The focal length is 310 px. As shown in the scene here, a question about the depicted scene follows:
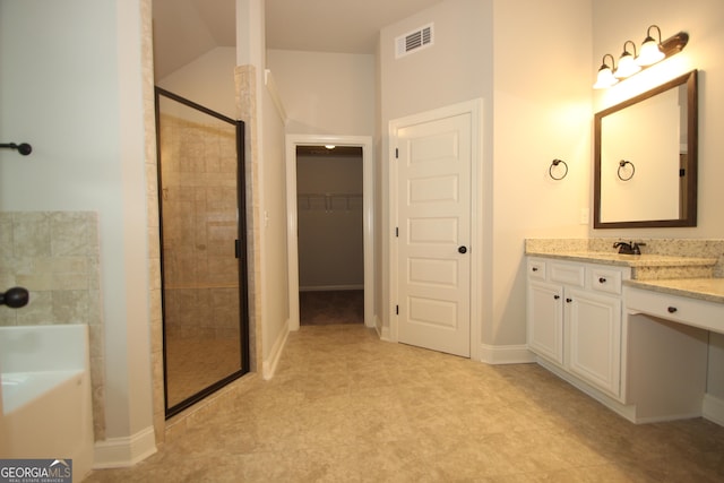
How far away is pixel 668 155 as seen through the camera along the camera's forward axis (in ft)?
6.59

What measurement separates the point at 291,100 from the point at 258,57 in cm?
120

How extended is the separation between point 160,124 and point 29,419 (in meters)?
1.42

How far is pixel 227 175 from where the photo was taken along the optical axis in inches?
93.8

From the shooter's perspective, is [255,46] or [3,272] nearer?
[3,272]

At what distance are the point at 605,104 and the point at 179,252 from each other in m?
3.58

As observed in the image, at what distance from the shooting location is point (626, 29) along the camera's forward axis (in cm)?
225

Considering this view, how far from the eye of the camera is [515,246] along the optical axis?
8.37 ft

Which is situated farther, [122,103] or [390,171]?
[390,171]

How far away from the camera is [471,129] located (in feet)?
8.48

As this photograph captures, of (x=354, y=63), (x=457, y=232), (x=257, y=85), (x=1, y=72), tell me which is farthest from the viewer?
(x=354, y=63)

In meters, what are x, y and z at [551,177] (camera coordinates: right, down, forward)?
(1.57, -0.53, 2.55)

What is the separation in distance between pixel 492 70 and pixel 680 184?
149cm

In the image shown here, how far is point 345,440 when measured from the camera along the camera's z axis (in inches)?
64.2

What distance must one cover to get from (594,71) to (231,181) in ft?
9.99

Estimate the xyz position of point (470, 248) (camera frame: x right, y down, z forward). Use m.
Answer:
(0.92, 0.06, 2.63)

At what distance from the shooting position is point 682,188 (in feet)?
6.29

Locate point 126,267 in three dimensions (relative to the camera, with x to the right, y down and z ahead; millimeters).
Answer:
(-1112, 123, 1454)

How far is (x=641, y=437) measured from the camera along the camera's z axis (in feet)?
5.35

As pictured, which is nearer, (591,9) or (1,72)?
(1,72)

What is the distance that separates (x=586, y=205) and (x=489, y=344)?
142 cm

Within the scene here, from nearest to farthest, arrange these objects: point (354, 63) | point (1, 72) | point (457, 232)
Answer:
point (1, 72), point (457, 232), point (354, 63)

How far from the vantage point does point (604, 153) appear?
7.95ft
